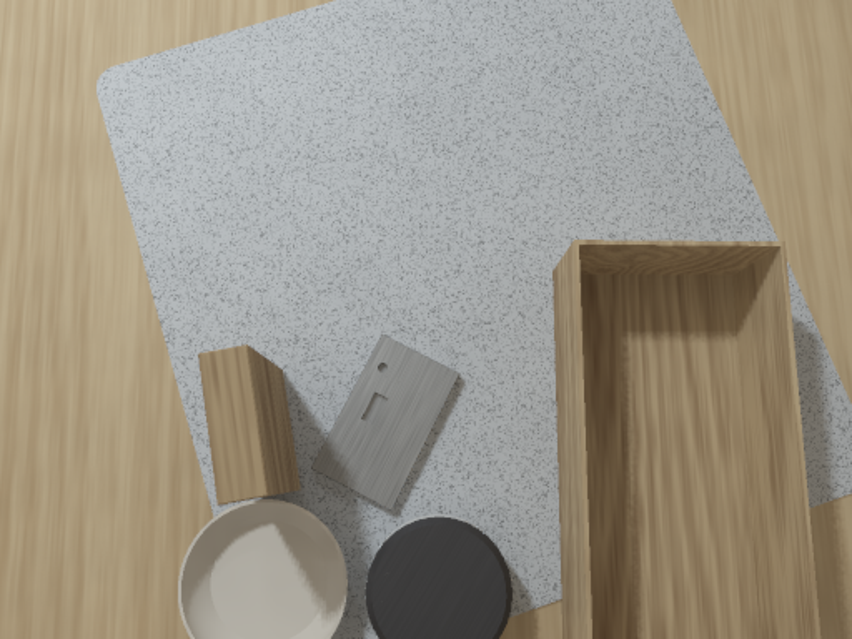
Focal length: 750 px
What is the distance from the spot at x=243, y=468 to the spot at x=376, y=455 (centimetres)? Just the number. 11.4
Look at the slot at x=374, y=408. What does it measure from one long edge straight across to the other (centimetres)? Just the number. 1.0
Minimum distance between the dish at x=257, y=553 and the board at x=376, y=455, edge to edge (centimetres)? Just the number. 2.5
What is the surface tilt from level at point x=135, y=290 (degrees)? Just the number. 0
